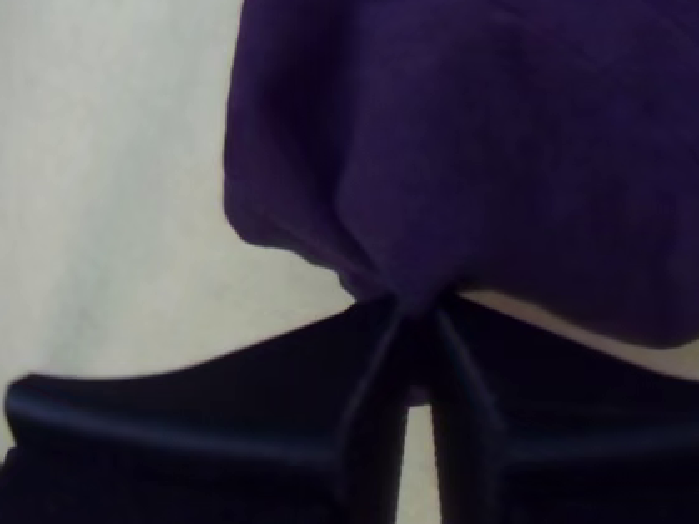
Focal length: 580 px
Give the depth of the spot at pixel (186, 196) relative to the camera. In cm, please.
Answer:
18.8 cm
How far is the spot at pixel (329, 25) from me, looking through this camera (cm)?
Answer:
13.4 cm
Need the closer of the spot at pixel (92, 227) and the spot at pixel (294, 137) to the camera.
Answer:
the spot at pixel (294, 137)
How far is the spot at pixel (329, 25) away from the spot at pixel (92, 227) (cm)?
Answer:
13.1 cm
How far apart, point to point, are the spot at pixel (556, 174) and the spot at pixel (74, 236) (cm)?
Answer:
18.5 cm
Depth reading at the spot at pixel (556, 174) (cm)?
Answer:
12.0 cm
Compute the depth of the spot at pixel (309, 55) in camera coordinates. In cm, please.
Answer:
13.3 cm
